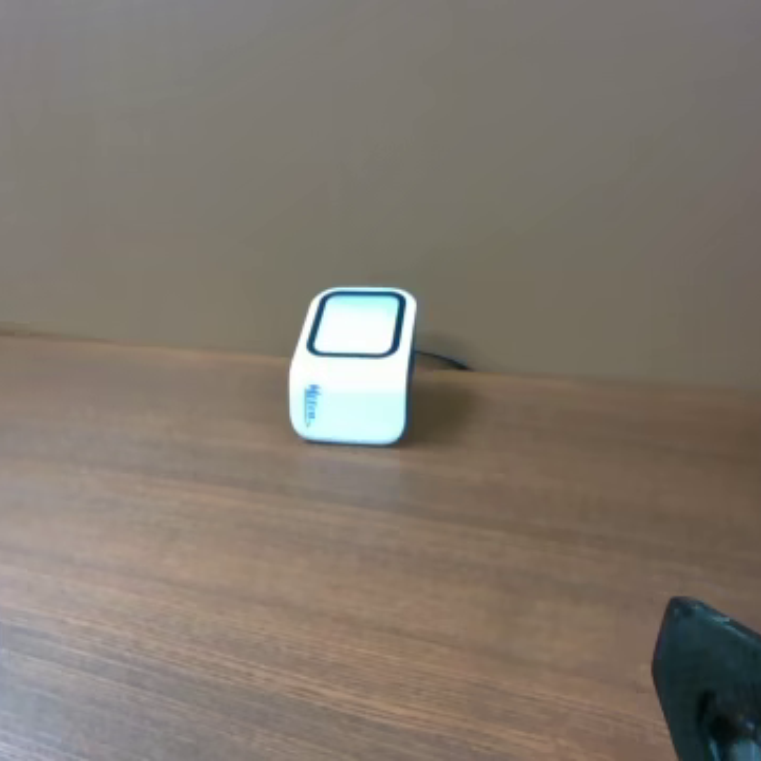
How far ahead, along the approach direction, is the white scanner from the gripper fingers (centimeters)? Answer in JSON.
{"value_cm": 42.9}

Do I correct left or right to get aligned with the white scanner? Answer in JSON.
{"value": "right"}

